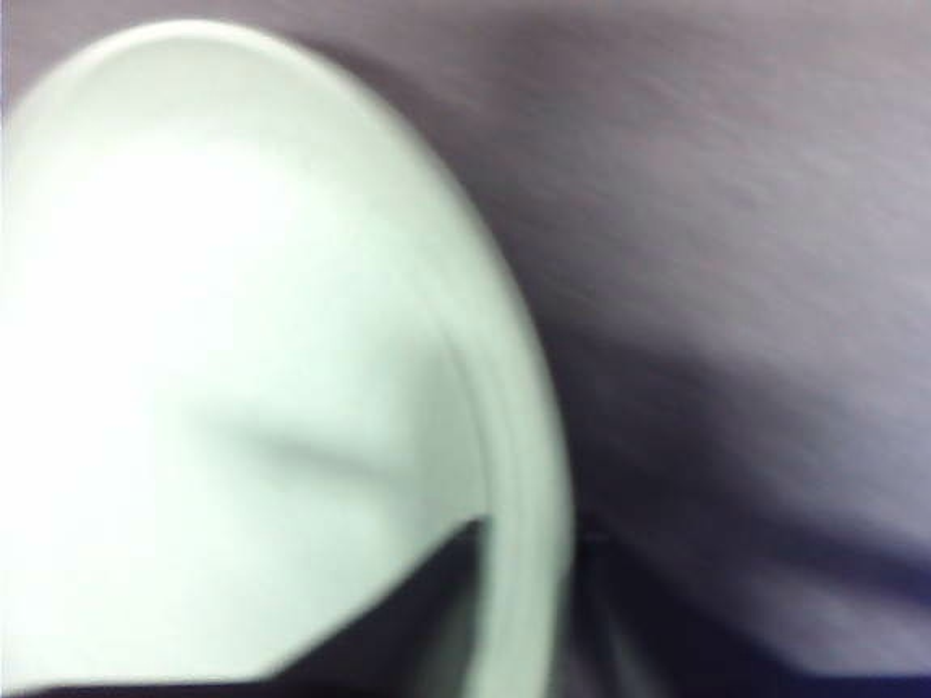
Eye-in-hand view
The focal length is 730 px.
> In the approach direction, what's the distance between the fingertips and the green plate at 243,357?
4.6 centimeters.
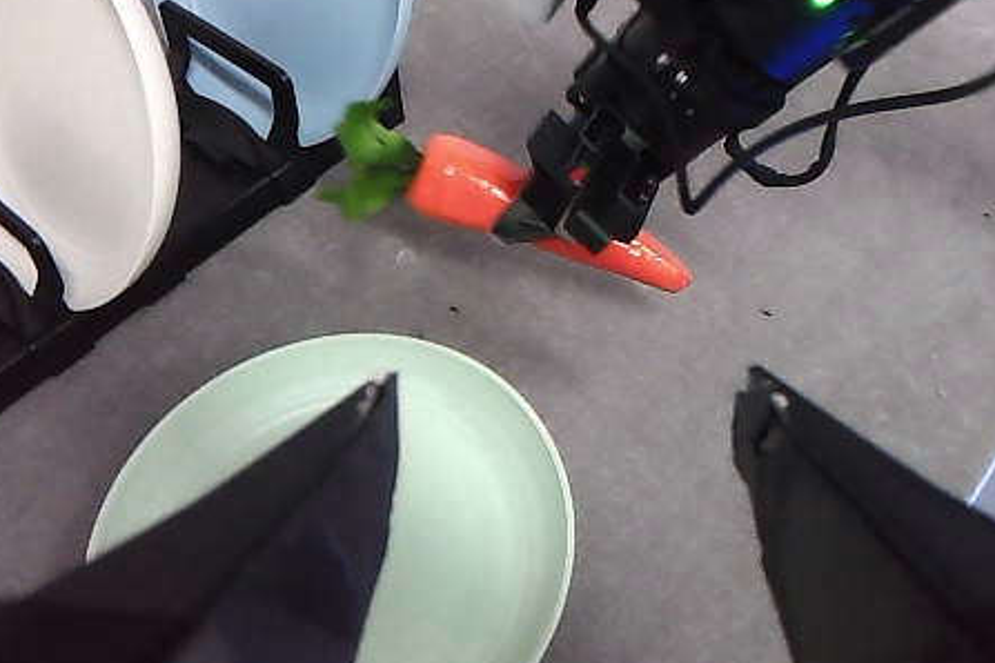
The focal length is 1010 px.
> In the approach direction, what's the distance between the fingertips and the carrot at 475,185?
36.5 centimeters.
